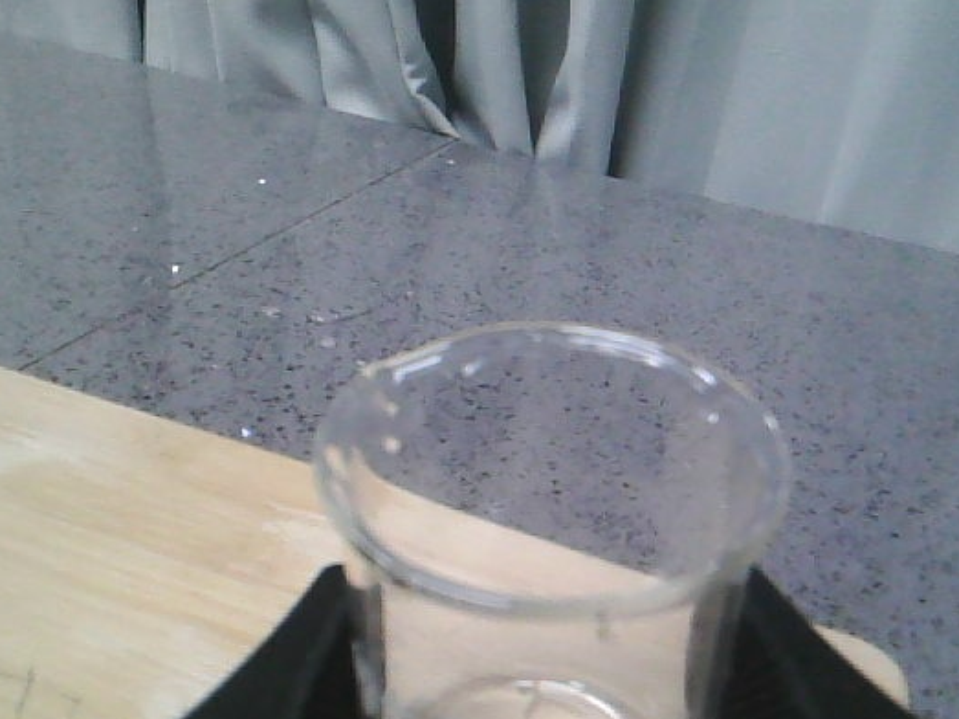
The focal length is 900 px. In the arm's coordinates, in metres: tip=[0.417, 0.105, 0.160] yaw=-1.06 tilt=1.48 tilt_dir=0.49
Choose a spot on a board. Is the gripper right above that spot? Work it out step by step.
Board: at (120, 556)
Spot straight below the gripper: (552, 633)
Gap right in the image ≈ -0.071 m
Gap up in the image ≈ 0.037 m
Image right, in the arm's axes = (cos(yaw), sin(yaw)) = (cos(-1.06), sin(-1.06)) = (0.489, -0.872)
Image up, in the arm's axes = (-sin(yaw), cos(yaw)) = (0.872, 0.489)
Move = gap right * image right + gap up * image up = -0.071 * (0.489, -0.872) + 0.037 * (0.872, 0.489) = (-0.002, 0.080) m
Goal = tip + move = (0.417, 0.105) + (-0.002, 0.080) = (0.415, 0.185) m
Distance to move = sqrt((-0.002)^2 + 0.080^2) = 0.080 m
Lined up (within 0.02 m)? 0.080 >= 0.02, so no
